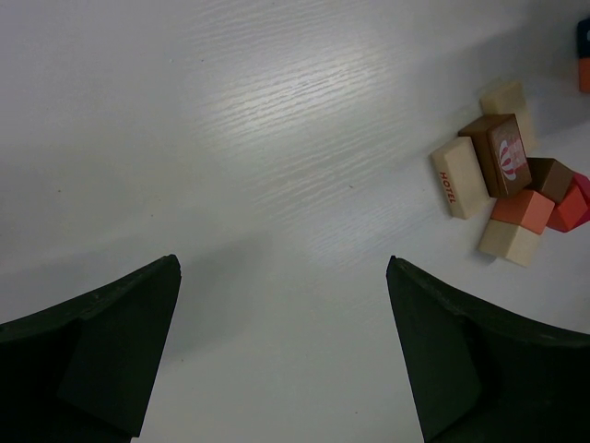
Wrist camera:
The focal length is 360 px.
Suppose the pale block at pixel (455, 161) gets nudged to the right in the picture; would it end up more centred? no
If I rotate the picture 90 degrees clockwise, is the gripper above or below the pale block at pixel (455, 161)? above
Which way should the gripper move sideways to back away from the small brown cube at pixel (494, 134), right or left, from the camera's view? left
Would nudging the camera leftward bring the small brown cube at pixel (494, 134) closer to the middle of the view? no
